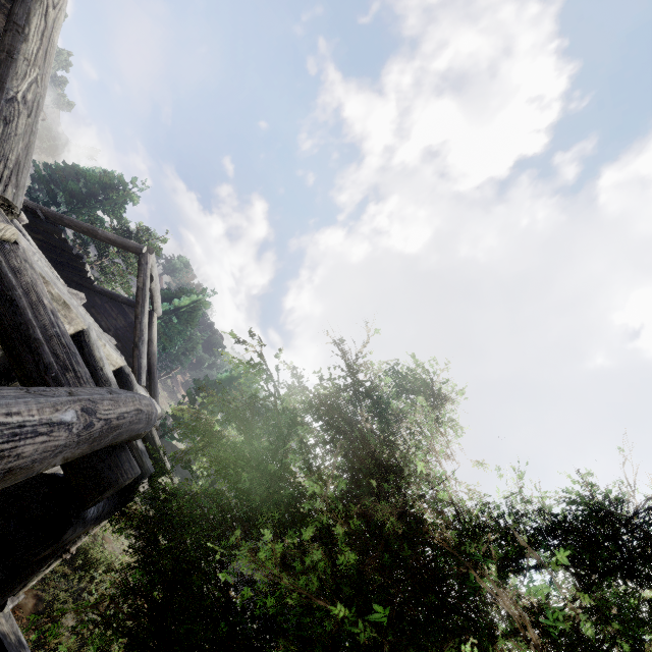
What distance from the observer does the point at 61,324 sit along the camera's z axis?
115 inches

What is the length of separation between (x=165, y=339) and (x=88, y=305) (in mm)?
15526

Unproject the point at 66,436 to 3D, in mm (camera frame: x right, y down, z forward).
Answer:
(-1254, 534, 1576)

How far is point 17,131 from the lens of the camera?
10.5 ft

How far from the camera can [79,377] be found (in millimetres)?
2764

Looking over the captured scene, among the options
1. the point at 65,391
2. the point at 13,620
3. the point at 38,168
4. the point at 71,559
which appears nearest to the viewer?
the point at 65,391

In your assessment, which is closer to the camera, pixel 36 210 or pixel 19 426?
pixel 19 426

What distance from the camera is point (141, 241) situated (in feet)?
72.6

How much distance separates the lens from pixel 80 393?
73.0 inches

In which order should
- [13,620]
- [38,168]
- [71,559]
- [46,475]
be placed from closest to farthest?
[46,475] → [13,620] → [71,559] → [38,168]

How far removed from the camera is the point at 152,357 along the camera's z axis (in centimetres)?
1556

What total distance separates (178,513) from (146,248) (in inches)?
432

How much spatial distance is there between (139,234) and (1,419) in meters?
24.9

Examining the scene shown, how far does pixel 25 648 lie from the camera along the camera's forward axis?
479 centimetres

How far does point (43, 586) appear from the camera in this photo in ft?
28.9

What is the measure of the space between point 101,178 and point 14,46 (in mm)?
28769

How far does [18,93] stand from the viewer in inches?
130

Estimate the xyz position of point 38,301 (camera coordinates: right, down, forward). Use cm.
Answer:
(-249, -22, 282)

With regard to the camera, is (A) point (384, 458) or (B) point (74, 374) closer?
(B) point (74, 374)

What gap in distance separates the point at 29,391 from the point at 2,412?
304mm

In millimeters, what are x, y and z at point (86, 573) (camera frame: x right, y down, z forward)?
(-7589, 7815, 10312)

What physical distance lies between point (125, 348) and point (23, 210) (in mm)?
6567

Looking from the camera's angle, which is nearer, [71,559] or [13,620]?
[13,620]
